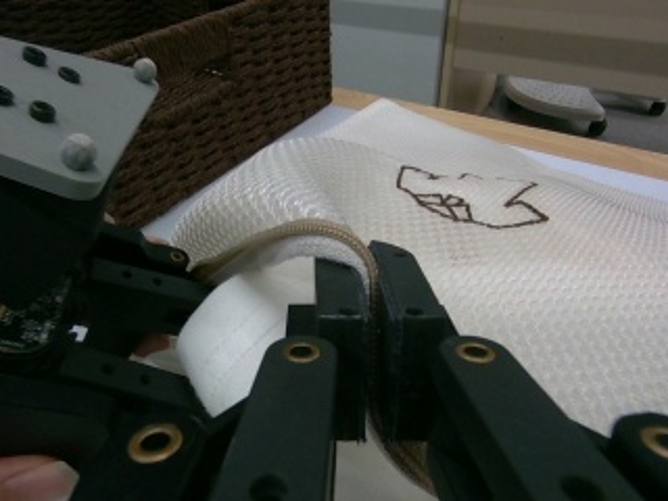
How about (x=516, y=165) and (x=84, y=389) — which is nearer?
(x=84, y=389)

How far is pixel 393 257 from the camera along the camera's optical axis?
12.5 centimetres

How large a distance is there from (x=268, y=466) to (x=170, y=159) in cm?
29.6

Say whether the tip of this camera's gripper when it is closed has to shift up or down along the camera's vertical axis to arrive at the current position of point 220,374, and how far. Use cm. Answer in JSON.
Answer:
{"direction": "down", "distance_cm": 3.0}

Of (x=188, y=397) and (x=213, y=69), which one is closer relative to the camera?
(x=188, y=397)

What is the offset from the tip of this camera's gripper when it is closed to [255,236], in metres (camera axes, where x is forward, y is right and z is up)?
(0.037, -0.031, 0.011)

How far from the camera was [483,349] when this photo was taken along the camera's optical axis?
89 mm

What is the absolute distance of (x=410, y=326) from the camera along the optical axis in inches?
3.73

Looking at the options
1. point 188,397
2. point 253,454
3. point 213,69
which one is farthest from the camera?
point 213,69

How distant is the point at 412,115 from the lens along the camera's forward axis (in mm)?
426

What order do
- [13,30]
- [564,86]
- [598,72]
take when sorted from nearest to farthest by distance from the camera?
[13,30] < [598,72] < [564,86]

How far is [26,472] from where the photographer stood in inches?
3.60

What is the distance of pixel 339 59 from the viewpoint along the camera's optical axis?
5.053ft

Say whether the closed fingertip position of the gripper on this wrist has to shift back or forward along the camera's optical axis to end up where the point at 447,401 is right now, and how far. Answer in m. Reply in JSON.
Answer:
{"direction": "back", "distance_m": 0.031}

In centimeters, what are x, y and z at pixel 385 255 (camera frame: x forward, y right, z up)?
(12.5, 1.4, -0.1)

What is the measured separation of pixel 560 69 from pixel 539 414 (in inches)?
57.11

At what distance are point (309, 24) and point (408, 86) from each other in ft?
3.72

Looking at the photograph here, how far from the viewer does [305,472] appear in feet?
0.20

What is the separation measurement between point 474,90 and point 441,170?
4.680 feet

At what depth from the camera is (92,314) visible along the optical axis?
0.14 metres

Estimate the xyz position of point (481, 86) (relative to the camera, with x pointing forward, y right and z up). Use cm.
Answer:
(166.1, 53.5, 59.7)

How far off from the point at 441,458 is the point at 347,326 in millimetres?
31

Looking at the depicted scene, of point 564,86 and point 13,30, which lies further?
point 564,86

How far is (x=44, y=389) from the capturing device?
0.09m

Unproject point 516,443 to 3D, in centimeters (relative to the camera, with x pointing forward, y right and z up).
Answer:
(6.4, 2.6, -2.7)

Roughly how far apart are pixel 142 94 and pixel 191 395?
8.6 cm

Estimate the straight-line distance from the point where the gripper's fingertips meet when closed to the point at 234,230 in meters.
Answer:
0.06
